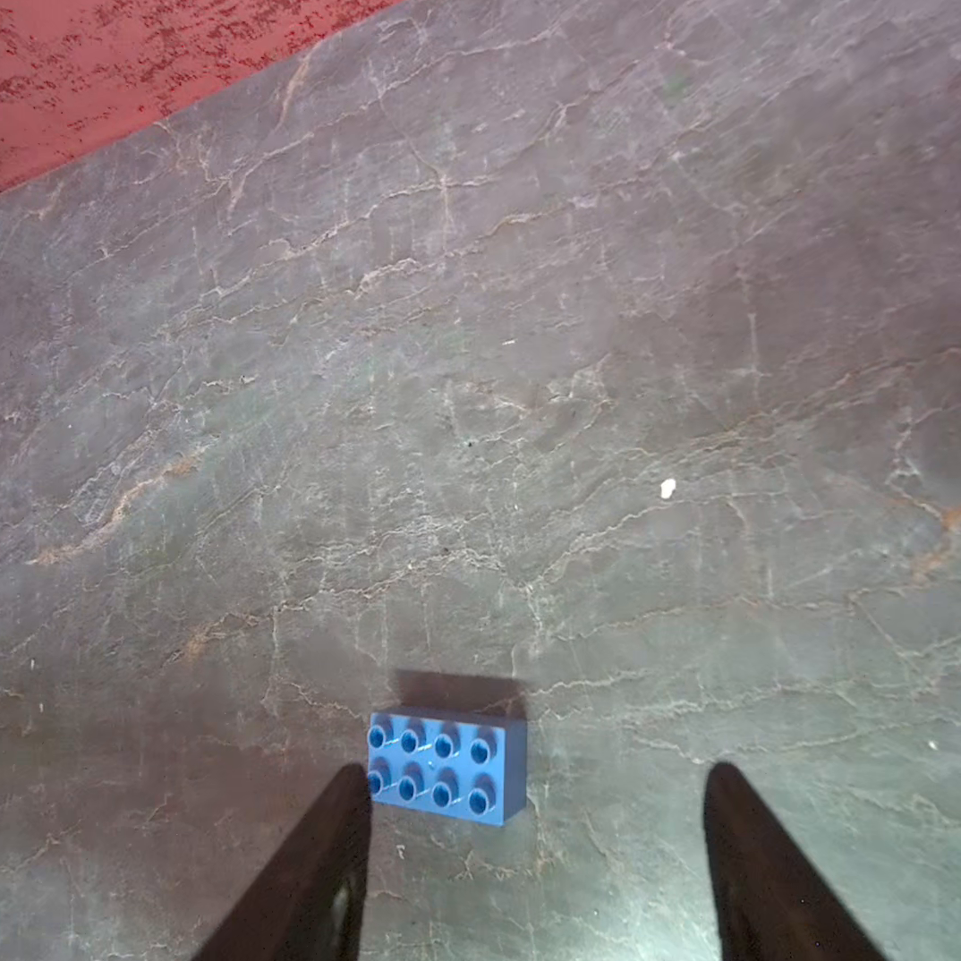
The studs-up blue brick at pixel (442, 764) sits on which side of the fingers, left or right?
Left
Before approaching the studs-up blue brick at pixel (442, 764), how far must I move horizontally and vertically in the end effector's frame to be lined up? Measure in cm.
3.8 centimetres to the left / 11.4 centimetres down
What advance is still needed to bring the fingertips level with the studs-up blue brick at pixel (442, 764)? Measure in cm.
9.6 centimetres
